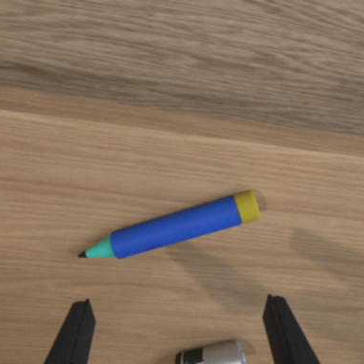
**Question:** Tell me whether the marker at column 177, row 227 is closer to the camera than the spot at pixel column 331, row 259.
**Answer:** Yes.

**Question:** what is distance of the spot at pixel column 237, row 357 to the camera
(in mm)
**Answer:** About 221 millimeters.

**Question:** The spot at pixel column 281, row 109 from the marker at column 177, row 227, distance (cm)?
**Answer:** About 71.7 centimeters.

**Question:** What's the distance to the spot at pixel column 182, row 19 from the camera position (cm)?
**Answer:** About 65.8 centimeters.

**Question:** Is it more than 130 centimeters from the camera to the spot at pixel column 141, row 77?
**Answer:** No.

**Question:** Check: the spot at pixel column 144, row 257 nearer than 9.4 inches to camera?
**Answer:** Yes.

